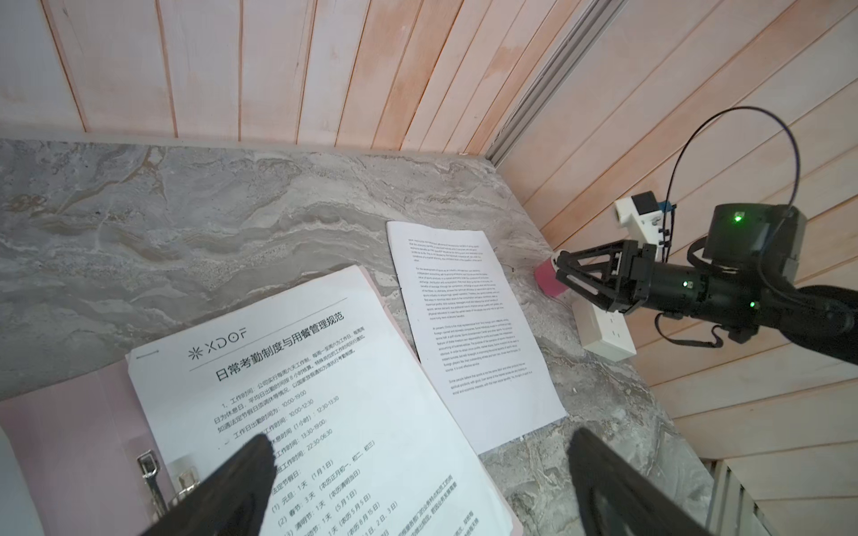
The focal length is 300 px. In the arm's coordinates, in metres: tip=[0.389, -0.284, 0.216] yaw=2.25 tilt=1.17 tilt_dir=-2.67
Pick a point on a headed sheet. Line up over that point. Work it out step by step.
Headed sheet: pixel (297, 394)
Where the gripper would land: (304, 497)
Error right in the image ≈ -0.021 m
Error up in the image ≈ 0.071 m
Image right, in the arm's axes = (cos(yaw), sin(yaw)) = (cos(2.25), sin(2.25)) = (-0.628, 0.778)
Image up, in the arm's axes = (-sin(yaw), cos(yaw)) = (-0.778, -0.628)
Move = error right * image right + error up * image up = -0.021 * (-0.628, 0.778) + 0.071 * (-0.778, -0.628) = (-0.042, -0.061) m
Target = tip + move = (0.389, -0.284) + (-0.042, -0.061) = (0.347, -0.345) m
Length of the move = sqrt((-0.042)^2 + (-0.061)^2) = 0.074 m
Lined up already (within 0.02 m)? 0.074 >= 0.02, so no
